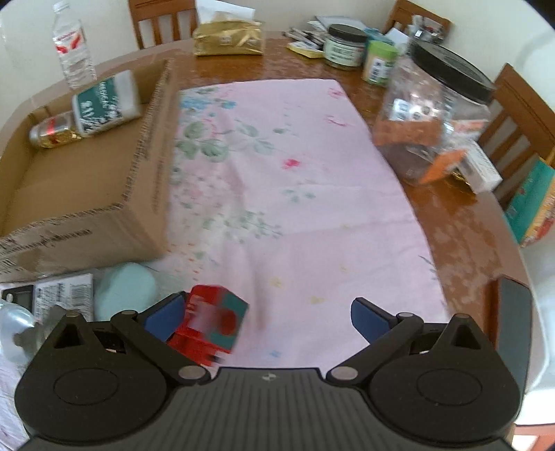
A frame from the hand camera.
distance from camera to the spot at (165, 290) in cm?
The picture puts the spot at (165, 290) at a depth of 19.1cm.
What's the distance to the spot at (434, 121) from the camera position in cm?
The z-distance from the camera to the spot at (434, 121) is 19.5cm.
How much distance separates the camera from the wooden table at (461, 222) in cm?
The wooden table at (461, 222) has a depth from the camera of 23.3cm.
